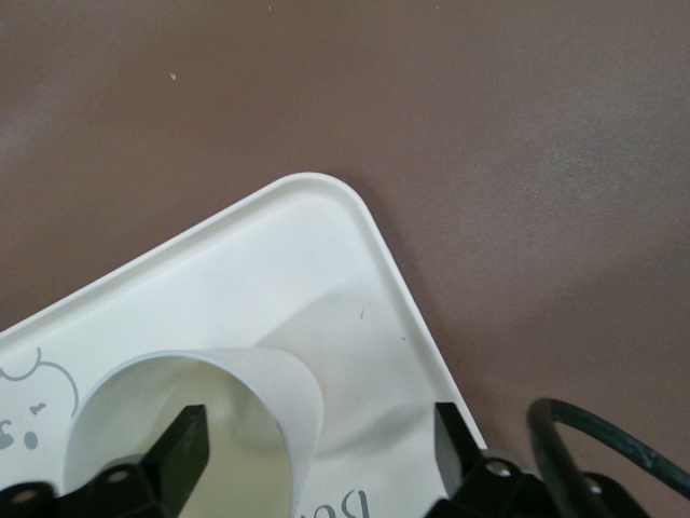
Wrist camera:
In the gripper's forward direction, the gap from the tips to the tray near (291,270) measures 5 cm.
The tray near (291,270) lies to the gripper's left.
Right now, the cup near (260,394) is 5 cm from the gripper tips.
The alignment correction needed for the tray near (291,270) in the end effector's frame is 2 cm to the left and 5 cm up.
